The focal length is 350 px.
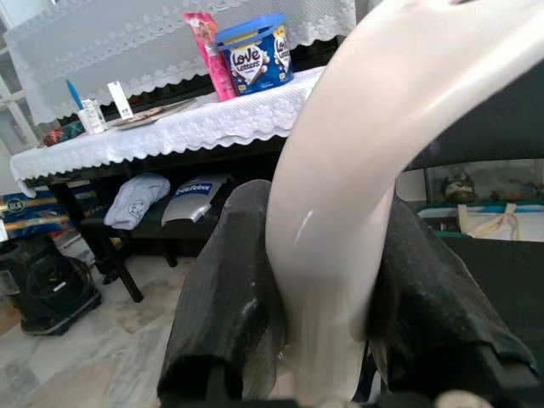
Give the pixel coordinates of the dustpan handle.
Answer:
(340, 230)

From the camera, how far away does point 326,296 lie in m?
0.061

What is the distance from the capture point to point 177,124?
0.995 metres

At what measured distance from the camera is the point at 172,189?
126.0cm

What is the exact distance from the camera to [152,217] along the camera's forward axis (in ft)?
3.685

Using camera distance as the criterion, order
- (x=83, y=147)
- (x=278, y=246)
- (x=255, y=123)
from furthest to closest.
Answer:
1. (x=83, y=147)
2. (x=255, y=123)
3. (x=278, y=246)

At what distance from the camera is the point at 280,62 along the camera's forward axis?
2.970 ft

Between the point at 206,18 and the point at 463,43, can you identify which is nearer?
the point at 463,43

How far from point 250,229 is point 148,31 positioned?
136.5 cm

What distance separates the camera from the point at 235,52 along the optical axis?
0.904 meters

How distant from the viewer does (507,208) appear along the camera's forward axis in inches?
39.37

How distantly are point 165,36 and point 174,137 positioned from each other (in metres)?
0.430

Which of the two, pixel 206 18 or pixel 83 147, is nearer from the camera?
pixel 206 18

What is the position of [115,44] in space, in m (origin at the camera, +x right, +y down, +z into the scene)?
(-0.586, -0.573, 1.301)

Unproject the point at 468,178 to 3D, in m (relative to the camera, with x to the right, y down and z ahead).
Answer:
(0.732, -0.068, 1.267)

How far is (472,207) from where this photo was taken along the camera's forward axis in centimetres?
104.8

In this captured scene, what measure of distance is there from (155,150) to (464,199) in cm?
105.4

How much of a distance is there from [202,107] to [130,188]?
1.483ft
